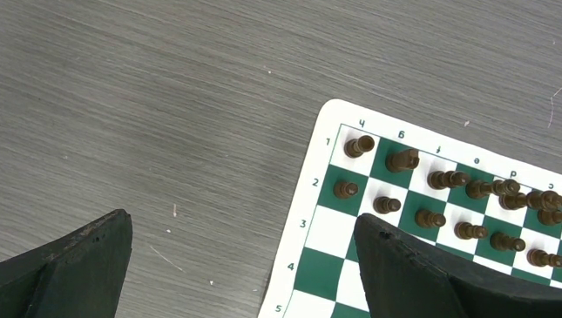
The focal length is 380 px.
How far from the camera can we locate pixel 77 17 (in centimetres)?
31.2

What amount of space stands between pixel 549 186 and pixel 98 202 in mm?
399

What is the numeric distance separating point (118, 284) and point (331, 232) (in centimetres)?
22.2

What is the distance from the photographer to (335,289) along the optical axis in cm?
31.9

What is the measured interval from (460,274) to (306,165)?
0.804ft

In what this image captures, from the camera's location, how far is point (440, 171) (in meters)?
0.35

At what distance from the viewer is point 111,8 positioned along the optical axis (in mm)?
317

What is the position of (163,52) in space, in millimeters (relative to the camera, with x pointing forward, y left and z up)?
(320, 102, 92)

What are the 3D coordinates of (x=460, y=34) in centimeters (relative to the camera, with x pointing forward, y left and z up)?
(36.6, -16.4, 11.5)

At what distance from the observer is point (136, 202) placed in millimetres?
302

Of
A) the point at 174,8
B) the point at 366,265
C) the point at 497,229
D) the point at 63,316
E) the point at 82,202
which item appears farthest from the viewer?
the point at 497,229

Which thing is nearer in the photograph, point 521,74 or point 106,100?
point 106,100

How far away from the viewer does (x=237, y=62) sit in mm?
329

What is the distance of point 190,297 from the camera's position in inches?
11.80

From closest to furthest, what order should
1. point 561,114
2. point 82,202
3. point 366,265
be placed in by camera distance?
point 366,265
point 82,202
point 561,114

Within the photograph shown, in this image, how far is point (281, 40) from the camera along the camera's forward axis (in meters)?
0.34

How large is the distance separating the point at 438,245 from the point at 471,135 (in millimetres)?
104

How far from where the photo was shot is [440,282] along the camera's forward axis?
84mm

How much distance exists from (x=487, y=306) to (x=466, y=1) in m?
0.37

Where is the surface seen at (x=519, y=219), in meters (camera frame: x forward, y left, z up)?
(0.353, -0.213, -0.055)

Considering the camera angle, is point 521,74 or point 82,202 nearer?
point 82,202

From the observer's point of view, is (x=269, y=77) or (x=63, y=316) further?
(x=269, y=77)

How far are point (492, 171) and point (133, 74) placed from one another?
0.33 metres
